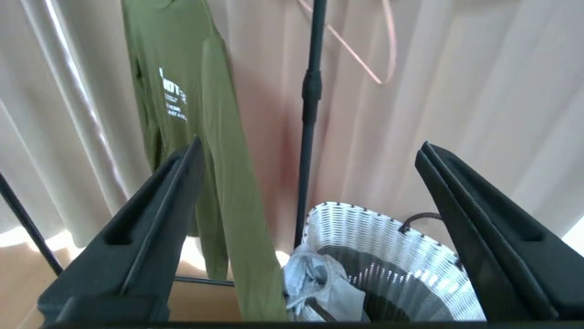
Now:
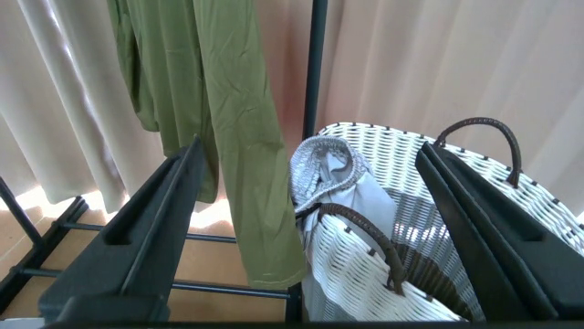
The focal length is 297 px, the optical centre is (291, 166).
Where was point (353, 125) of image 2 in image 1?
[337, 204]
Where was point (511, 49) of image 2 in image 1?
[467, 147]
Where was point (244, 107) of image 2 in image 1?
[250, 243]
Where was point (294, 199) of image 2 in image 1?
[286, 293]
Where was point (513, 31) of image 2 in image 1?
[467, 135]
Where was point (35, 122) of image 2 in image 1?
[69, 187]
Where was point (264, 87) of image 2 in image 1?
[265, 231]
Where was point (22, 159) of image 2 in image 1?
[55, 211]
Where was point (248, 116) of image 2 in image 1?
[254, 248]
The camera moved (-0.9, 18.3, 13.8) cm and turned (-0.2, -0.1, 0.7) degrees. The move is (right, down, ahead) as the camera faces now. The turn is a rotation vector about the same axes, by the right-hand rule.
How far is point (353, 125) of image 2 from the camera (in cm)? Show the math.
Match in image 1: (337, 204)
Lens distortion: small
Without the rotation = (337, 204) rotated by (0.2, 0.1, -0.7) degrees = (338, 202)
Shift in y = 202 - 125 = 77 px
Pixels from centre = 202 - 166 = 36 px
Depth = (focal length · move down - pixels from centre · move ahead) / shift = (297 · 18.3 - 36 · 13.8) / 77 = (5435.1 - 496.8) / 77 = 4938.3 / 77 = 64.1 cm
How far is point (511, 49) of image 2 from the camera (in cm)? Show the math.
Match in image 1: (467, 147)
Lens distortion: small
Without the rotation = (467, 147) rotated by (0.2, 0.1, -0.7) degrees = (467, 144)
Shift in y = 144 - 49 = 95 px
Pixels from centre = 144 - 166 = -22 px
Depth = (focal length · move down - pixels from centre · move ahead) / shift = (297 · 18.3 - (-22) · 13.8) / 95 = (5435.1 - (-303.6)) / 95 = 5738.7 / 95 = 60.4 cm
